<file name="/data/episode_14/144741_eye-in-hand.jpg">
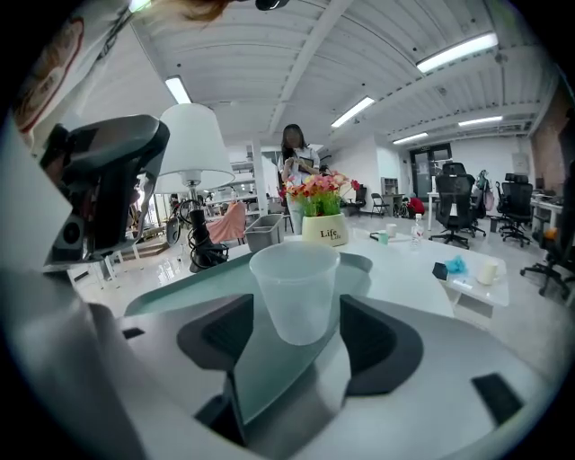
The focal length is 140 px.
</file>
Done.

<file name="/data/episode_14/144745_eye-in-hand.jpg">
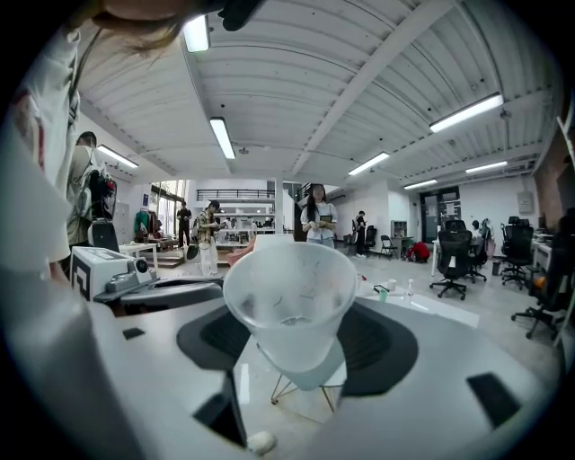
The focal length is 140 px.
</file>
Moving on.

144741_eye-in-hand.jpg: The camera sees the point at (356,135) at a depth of 4.03 metres.
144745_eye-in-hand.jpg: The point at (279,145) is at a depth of 2.85 metres.
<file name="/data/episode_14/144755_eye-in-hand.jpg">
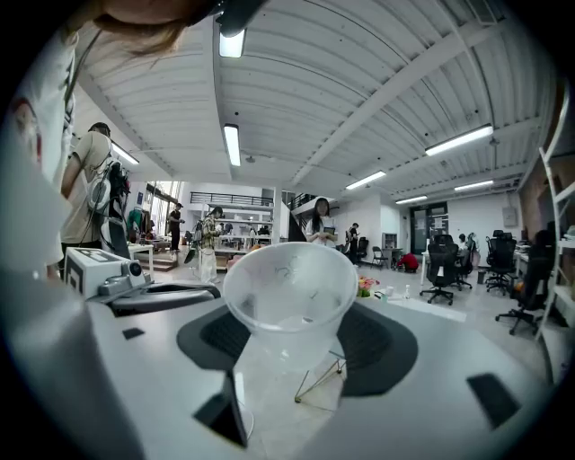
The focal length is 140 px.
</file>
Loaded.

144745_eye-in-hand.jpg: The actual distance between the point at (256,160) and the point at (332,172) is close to 2.50 metres.
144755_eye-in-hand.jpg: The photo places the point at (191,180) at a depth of 3.70 metres.
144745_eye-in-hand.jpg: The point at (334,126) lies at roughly 2.14 metres from the camera.
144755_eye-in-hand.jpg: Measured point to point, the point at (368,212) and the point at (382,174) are 2.91 metres apart.
